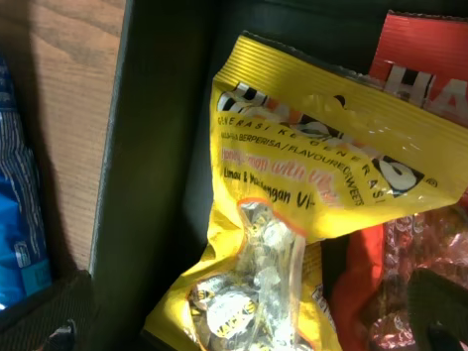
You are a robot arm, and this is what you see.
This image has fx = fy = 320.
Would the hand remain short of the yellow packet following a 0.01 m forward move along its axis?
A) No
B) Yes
B
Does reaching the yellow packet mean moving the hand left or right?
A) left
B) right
B
